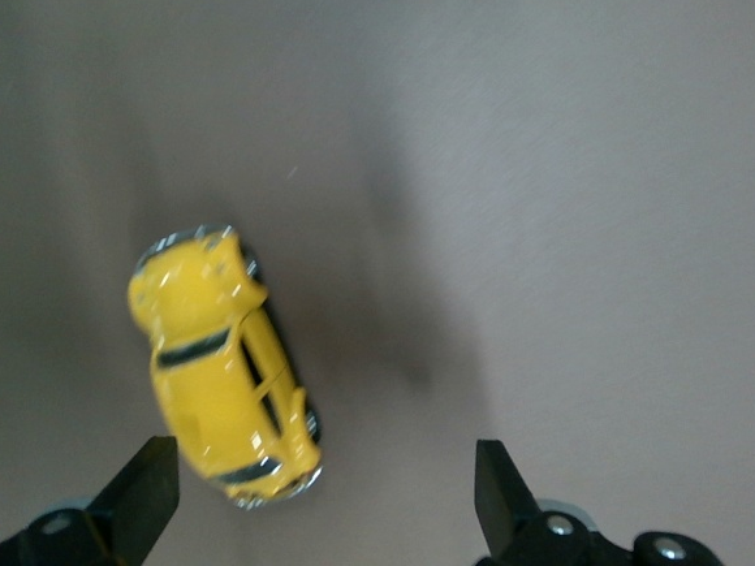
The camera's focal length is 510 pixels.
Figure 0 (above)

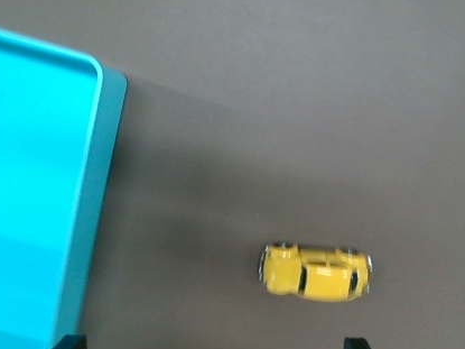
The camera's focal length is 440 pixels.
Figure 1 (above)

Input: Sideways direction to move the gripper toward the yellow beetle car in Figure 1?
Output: right
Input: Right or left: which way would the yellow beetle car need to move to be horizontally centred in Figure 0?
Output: right
